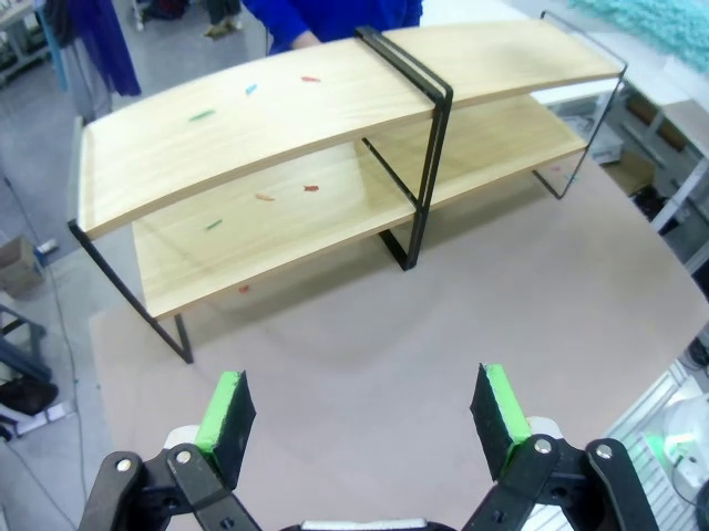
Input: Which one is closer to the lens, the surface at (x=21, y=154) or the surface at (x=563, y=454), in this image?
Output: the surface at (x=563, y=454)
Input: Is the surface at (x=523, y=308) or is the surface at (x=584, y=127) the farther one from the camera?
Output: the surface at (x=584, y=127)
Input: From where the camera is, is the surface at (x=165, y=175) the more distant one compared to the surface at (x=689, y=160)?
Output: no
